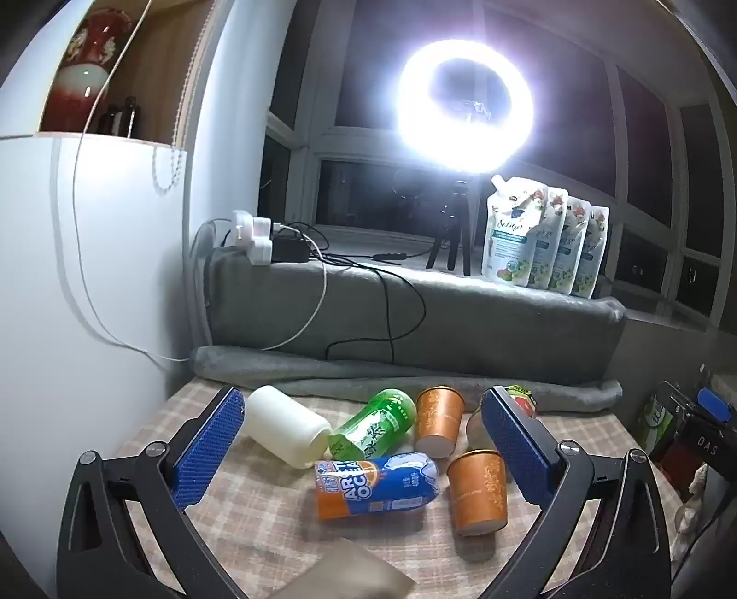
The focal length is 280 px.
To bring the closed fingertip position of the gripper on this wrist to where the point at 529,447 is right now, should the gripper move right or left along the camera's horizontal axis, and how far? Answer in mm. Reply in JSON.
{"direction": "right", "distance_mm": 50}

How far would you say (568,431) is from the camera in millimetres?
374

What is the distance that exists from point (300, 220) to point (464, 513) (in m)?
1.159

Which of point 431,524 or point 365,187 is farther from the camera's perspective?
point 365,187

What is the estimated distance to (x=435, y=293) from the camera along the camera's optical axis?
435 millimetres

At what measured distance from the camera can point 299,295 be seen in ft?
1.481

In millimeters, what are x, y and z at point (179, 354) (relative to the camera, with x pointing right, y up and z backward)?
(-361, -93, -464)

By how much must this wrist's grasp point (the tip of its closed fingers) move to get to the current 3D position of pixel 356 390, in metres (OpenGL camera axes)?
(-0.012, -0.100, -0.311)

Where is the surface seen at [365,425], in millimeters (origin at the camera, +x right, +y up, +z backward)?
(1, -143, -319)

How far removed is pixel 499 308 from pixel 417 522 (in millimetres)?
345

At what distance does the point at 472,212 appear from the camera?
1150 millimetres

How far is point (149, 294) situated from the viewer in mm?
368

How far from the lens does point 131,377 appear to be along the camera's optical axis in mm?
328

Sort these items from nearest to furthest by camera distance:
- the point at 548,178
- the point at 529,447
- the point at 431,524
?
the point at 529,447 → the point at 431,524 → the point at 548,178

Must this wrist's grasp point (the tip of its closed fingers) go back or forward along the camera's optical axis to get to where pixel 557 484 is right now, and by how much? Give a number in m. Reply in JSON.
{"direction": "back", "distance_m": 0.079}

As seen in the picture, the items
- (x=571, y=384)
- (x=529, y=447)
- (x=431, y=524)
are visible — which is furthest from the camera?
(x=571, y=384)

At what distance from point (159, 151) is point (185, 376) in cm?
42.7

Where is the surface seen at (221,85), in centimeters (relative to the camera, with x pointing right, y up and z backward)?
(-29.0, 44.9, -39.0)

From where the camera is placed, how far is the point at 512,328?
0.442m

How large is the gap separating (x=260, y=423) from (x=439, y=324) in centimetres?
30.7

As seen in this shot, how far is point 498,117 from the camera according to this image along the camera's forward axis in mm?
442

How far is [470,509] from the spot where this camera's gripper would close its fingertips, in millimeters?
225

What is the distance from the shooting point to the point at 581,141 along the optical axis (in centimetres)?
95.3

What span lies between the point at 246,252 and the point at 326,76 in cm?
103.5

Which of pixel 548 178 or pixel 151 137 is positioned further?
pixel 548 178

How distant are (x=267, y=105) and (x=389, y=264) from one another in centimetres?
59.2

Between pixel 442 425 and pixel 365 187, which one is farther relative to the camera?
pixel 365 187
